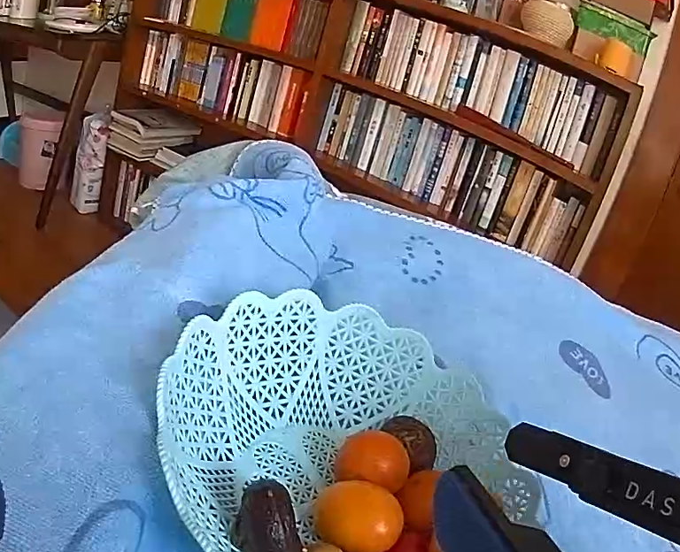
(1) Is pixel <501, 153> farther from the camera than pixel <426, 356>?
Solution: Yes
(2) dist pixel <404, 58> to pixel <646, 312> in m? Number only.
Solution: 0.97
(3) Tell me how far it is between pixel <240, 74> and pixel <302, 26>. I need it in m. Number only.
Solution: 0.27
